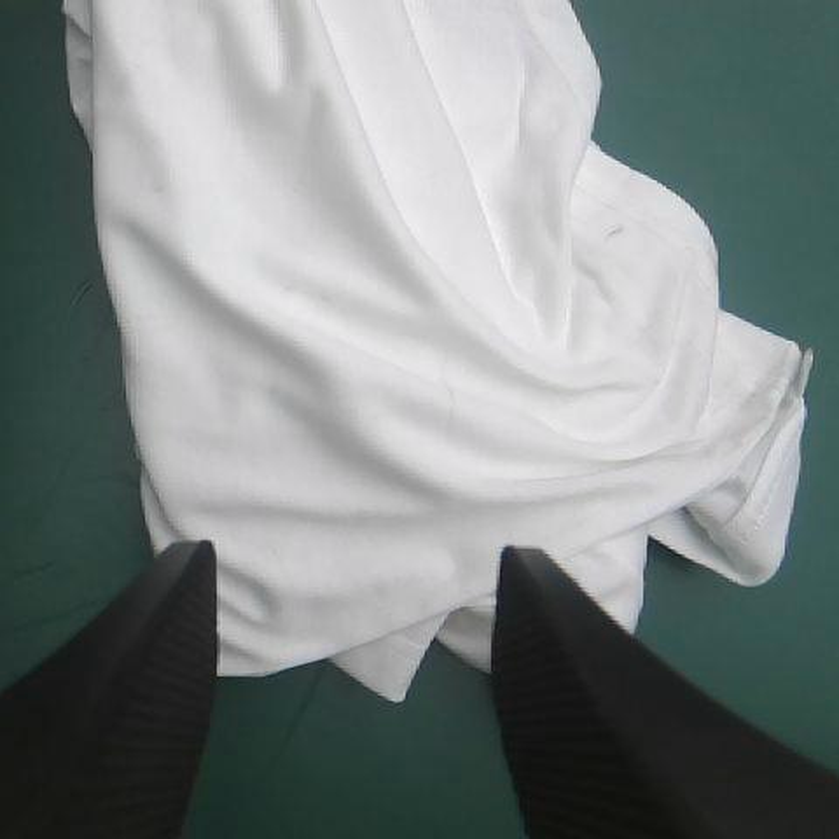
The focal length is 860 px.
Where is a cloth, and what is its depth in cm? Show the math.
Pixel: (429, 339)
Opposite edges: (124, 369), (715, 264)
Apparent span = √((715 − 124)² + (369 − 264)²) = 600 px
Actual span ≈ 23.6 cm
Depth = focal length × actual span ÷ apparent span = 860 × 23.6 ÷ 600 = 33.8 cm
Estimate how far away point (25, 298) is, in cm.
31.9
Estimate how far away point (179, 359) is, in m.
0.300
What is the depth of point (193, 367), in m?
0.301
